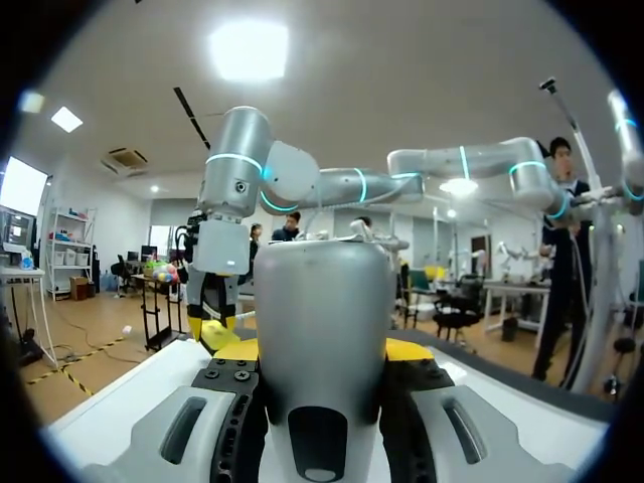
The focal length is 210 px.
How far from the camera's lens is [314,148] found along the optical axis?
114.14 inches

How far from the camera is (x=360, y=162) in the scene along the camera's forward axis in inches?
127.83

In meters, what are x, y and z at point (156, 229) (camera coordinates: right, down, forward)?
(-4.177, -0.455, 3.985)

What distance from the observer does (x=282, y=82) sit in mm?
1574

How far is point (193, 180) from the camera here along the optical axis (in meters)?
3.691

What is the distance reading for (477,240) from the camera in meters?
4.565

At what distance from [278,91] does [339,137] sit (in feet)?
3.688

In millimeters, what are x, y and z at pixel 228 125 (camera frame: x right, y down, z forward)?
(-157, -197, 273)

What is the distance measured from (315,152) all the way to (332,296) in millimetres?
3312

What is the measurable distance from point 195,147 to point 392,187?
3298 millimetres

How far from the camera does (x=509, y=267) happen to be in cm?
250.5

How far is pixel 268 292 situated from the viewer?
0.230 ft

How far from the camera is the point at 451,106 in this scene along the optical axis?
1.640 meters

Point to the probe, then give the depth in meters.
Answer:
[320,332], 0.064 meters

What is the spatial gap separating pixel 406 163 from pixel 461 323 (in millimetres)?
2047

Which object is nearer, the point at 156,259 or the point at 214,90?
the point at 214,90

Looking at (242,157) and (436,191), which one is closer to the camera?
(242,157)

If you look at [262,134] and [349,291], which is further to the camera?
[262,134]
